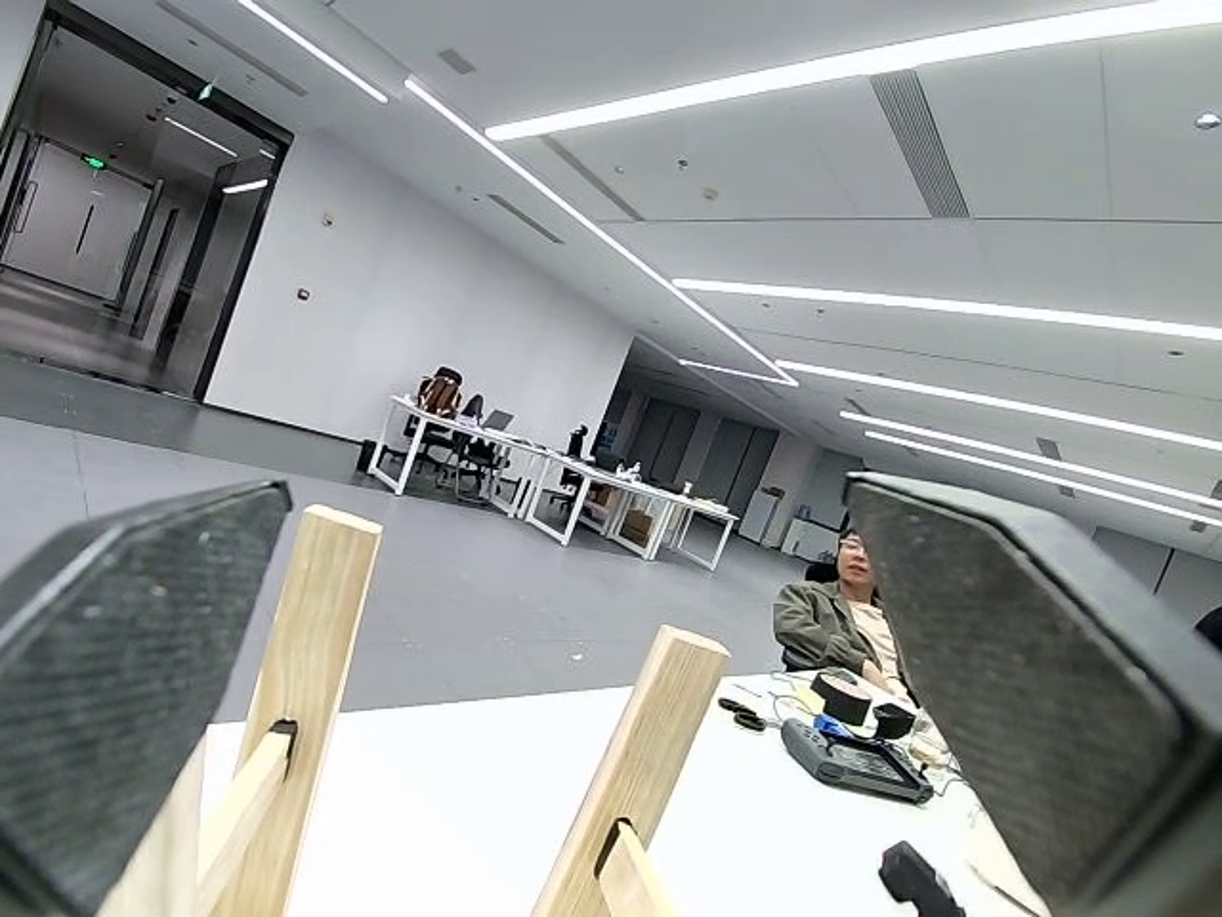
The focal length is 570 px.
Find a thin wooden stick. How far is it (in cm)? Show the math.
Pixel: (302, 677)
Edge pixels: (253, 706), (331, 726)
Size in the image = sqrt((331 - 253)^2 + (726 - 706)^2) = 81 px
Actual size ≈ 2.4 cm
Distance = focal length * actual size / size in the image = 570 * 2.4 / 81 = 16.9 cm
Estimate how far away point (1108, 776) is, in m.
0.05
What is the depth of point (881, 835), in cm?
70.1
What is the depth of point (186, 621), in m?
0.07
